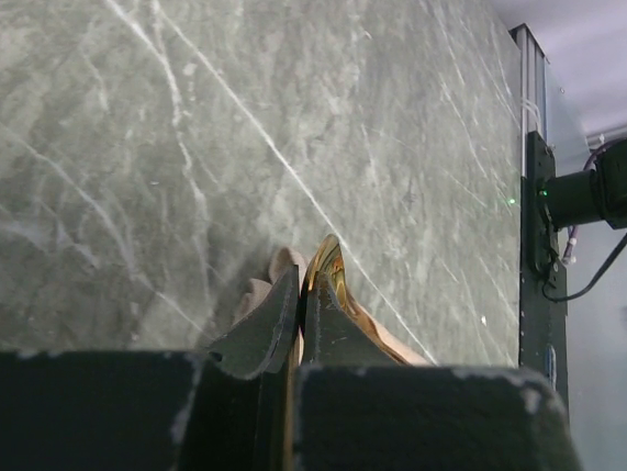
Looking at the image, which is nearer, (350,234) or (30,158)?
(30,158)

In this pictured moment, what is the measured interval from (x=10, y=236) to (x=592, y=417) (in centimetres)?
62.6

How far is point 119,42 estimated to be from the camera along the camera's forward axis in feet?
0.647

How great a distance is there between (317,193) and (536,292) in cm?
33.1

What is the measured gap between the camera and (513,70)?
56.2 centimetres

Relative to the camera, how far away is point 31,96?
6.66 inches

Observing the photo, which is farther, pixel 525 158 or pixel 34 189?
pixel 525 158

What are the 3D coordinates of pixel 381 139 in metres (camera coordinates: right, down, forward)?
(0.052, -0.072, 0.323)

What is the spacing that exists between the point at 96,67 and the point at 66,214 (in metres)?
0.067

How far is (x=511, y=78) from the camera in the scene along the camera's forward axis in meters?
0.550

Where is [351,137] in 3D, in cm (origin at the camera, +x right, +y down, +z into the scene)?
(2.7, -6.8, 30.0)

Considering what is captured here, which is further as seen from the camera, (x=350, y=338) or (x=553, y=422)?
(x=350, y=338)

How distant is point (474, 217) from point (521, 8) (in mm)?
397

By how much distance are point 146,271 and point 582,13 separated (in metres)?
0.694

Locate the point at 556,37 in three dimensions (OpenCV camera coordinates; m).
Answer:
(0.368, -0.300, 0.632)

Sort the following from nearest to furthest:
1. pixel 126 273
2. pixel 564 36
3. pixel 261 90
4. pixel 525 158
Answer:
pixel 126 273, pixel 261 90, pixel 525 158, pixel 564 36

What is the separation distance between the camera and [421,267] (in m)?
0.329

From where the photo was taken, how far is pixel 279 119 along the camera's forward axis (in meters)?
0.256

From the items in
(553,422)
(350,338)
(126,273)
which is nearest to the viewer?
(553,422)

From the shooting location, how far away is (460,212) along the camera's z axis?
0.387 metres

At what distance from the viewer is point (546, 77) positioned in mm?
647

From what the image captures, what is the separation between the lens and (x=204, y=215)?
0.211 metres

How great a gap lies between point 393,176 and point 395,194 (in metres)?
0.015
